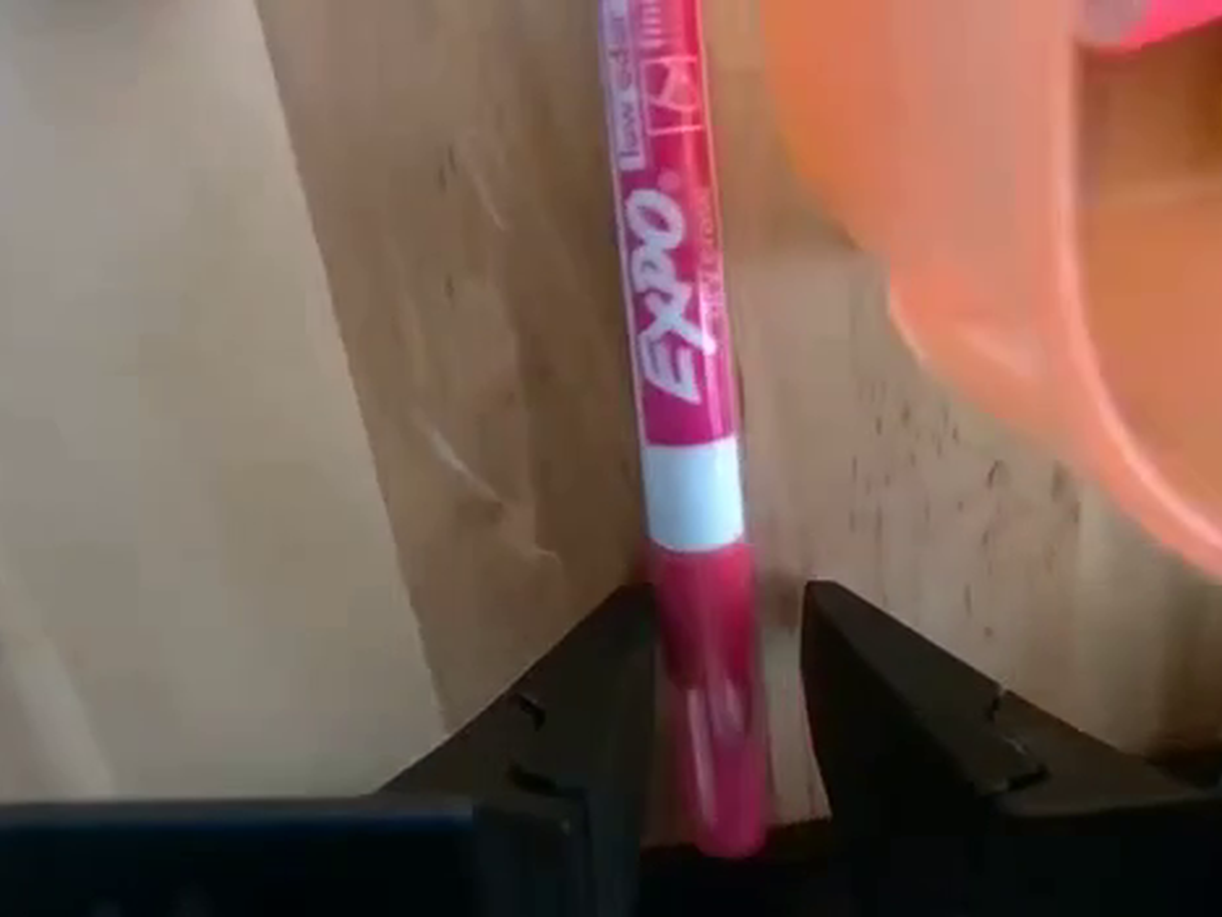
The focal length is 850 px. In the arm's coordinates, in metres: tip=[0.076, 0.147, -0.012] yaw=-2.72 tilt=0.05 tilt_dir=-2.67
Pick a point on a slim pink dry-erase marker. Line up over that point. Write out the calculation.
Slim pink dry-erase marker: at (729, 821)
Where the gripper would land: (739, 613)
Error right in the picture ≈ -0.002 m
Error up in the picture ≈ -0.022 m
Picture right, in the arm's axes = (cos(yaw), sin(yaw)) = (cos(-2.72), sin(-2.72)) = (-0.912, -0.409)
Picture up, in the arm's axes = (-sin(yaw), cos(yaw)) = (0.409, -0.912)
Move = error right × picture right + error up × picture up = -0.002 × (-0.912, -0.409) + (-0.022) × (0.409, -0.912) = (-0.007, 0.021) m
Goal = tip + move = (0.076, 0.147) + (-0.007, 0.021) = (0.069, 0.168) m
Length of the move = √((-0.007)² + 0.021²) = 0.022 m
Already lined up (within 0.02 m)? 0.022 ≥ 0.02, so no
